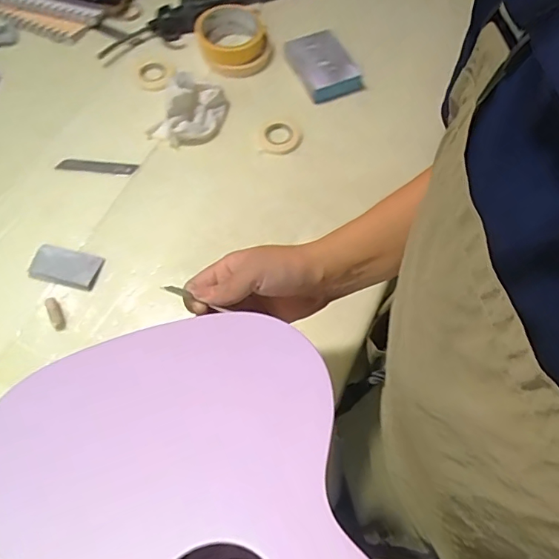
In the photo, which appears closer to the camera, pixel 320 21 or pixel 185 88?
pixel 185 88

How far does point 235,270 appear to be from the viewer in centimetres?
37.6

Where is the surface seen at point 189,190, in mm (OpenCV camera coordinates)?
(-110, -108, 595)

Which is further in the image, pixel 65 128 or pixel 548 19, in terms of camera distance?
pixel 65 128

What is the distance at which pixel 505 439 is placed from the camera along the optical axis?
185mm

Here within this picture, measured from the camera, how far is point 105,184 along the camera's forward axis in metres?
0.597

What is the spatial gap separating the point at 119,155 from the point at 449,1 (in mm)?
540

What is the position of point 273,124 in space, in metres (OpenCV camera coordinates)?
(-0.008, -0.199, 0.628)

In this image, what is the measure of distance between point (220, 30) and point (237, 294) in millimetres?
467

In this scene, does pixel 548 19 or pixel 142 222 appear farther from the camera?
pixel 142 222

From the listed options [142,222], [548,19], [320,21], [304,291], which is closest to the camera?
[548,19]

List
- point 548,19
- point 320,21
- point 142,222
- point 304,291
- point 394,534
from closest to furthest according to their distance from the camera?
point 548,19, point 304,291, point 394,534, point 142,222, point 320,21

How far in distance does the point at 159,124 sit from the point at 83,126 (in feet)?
0.322

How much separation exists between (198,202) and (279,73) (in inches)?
8.88

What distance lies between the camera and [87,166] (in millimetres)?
609

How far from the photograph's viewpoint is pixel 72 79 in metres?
0.659

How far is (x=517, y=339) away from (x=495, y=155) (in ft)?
0.270

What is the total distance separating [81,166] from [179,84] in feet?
0.515

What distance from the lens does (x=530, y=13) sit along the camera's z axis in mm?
170

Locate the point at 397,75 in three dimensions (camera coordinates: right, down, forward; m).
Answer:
(0.169, -0.294, 0.703)

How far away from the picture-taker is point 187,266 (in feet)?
1.821

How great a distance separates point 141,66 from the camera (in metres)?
0.660

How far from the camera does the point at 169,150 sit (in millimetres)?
618
